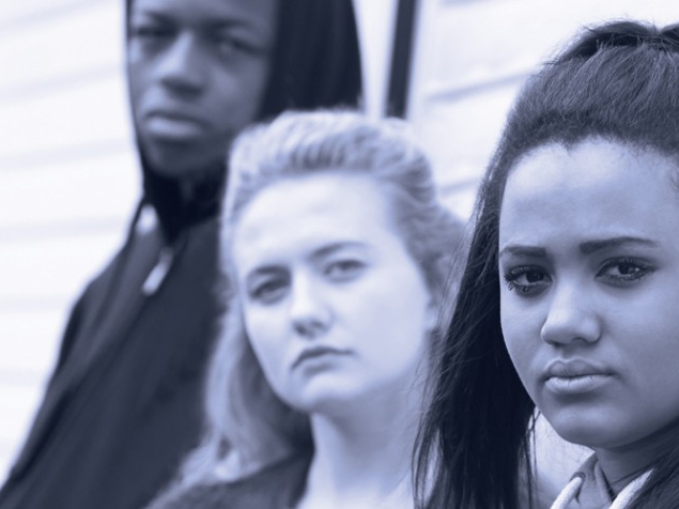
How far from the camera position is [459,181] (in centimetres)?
567

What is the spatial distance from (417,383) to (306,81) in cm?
148

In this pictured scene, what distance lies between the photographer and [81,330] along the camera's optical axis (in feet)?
22.0

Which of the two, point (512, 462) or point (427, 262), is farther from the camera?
point (427, 262)

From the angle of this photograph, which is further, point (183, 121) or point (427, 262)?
point (183, 121)

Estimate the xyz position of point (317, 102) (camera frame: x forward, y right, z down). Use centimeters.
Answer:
(584, -5, -32)

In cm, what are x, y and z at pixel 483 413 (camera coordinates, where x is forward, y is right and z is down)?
(362, 19, 21)

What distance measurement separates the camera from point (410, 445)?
4573 millimetres

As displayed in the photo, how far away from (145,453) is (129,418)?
115 mm

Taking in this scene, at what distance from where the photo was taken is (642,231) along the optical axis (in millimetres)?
2972

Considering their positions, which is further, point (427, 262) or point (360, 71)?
point (360, 71)

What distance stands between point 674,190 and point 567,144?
0.17 m

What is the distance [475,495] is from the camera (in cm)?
363

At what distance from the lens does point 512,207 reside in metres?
3.19

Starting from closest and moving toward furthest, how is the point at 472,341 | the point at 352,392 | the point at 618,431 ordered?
the point at 618,431 → the point at 472,341 → the point at 352,392

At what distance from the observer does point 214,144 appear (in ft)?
19.6

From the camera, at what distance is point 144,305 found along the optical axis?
605cm

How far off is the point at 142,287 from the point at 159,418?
0.65 m

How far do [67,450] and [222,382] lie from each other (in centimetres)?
74

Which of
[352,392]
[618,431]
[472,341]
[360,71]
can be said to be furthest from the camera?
[360,71]

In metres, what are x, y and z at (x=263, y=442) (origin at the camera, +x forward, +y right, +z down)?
(5.15, -0.14, 0.34)

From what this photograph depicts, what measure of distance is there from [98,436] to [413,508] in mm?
1583

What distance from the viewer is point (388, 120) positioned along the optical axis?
516cm
